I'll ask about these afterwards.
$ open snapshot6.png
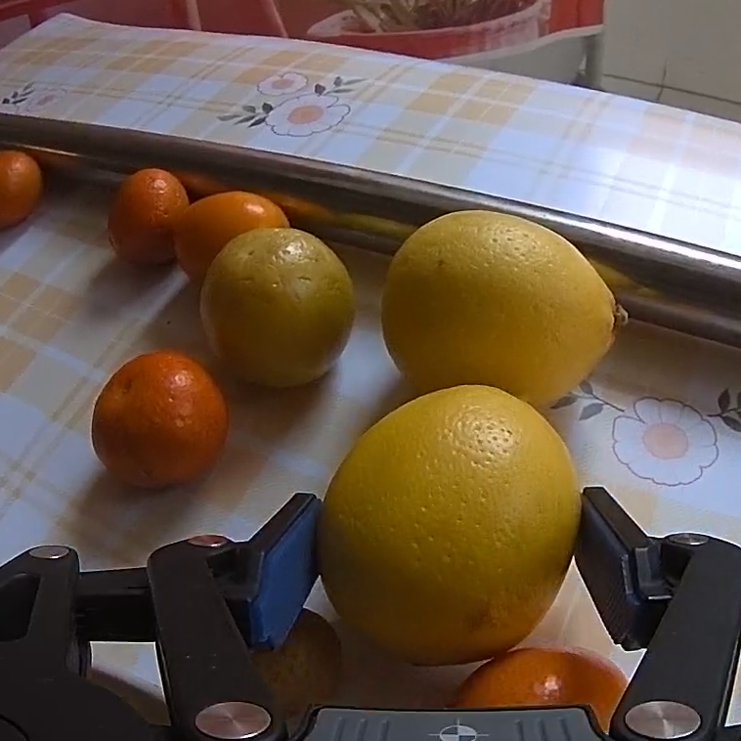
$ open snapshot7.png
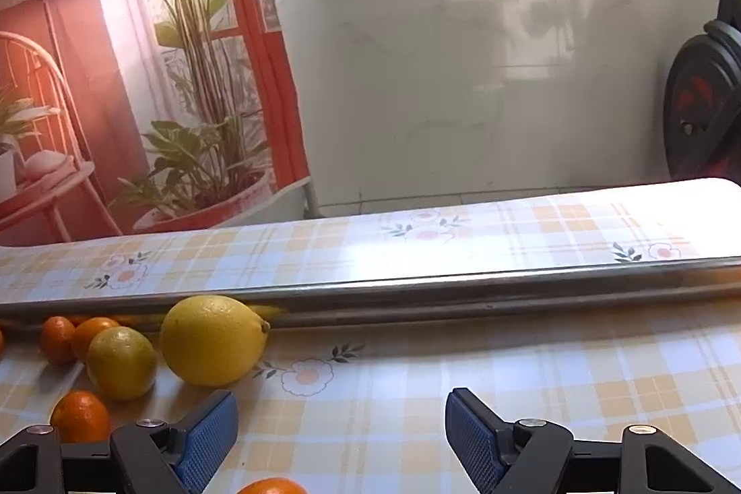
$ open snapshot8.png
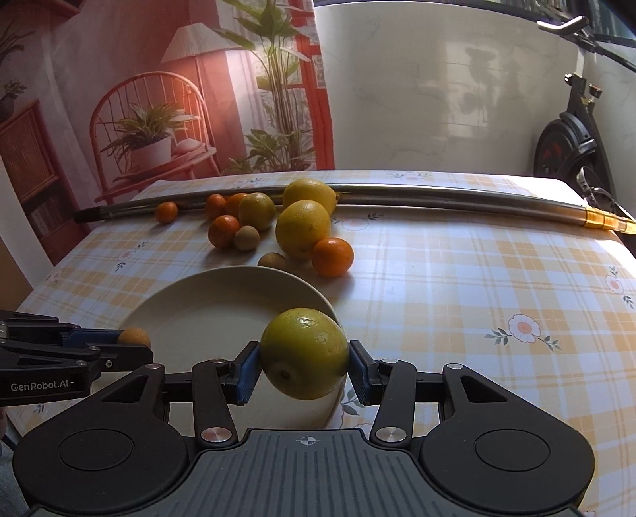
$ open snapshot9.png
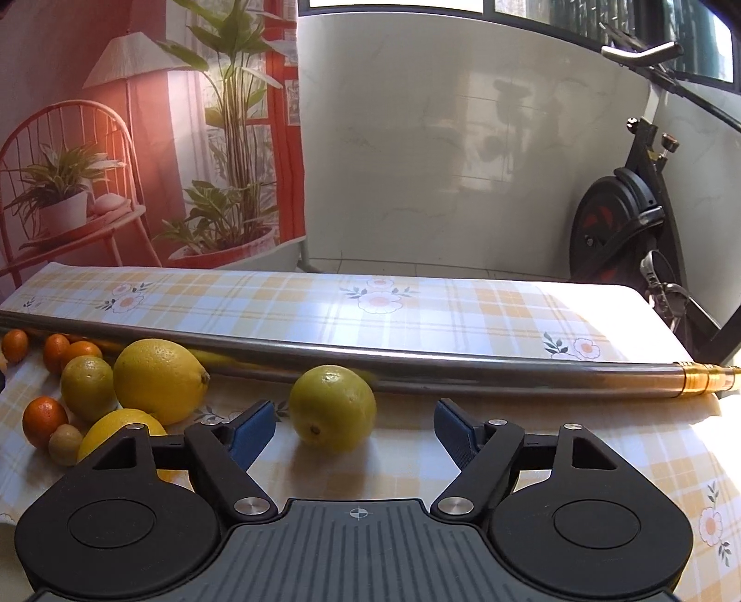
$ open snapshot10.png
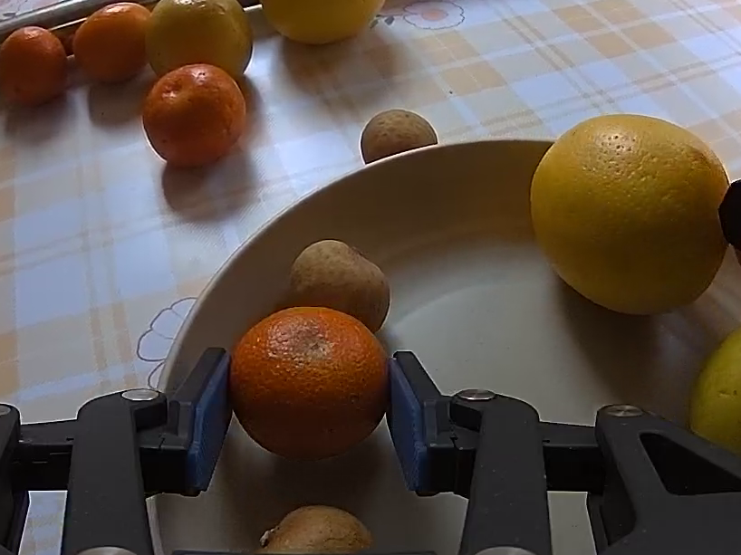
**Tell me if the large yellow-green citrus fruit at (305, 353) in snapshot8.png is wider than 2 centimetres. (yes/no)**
Yes

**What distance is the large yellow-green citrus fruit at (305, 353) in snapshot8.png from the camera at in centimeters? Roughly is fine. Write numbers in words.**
Twelve centimetres

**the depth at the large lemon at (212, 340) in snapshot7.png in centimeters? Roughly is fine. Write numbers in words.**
Twenty-seven centimetres

